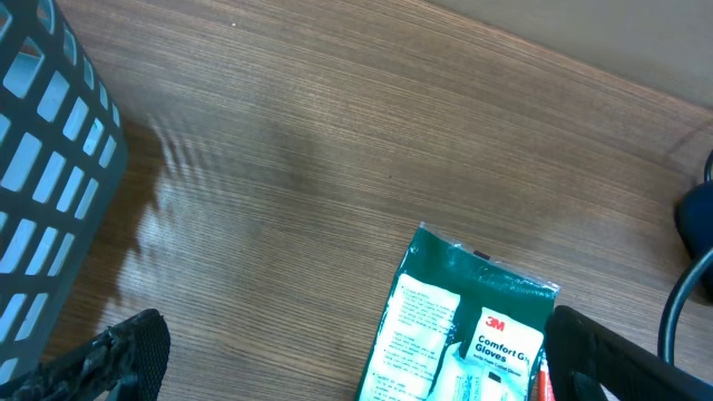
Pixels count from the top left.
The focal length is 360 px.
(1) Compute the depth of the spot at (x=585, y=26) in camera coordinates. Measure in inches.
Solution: 14.8 inches
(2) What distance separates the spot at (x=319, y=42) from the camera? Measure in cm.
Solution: 35.7 centimetres
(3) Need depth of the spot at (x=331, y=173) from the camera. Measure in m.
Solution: 0.320 metres
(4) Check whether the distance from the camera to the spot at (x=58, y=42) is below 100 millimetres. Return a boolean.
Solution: false
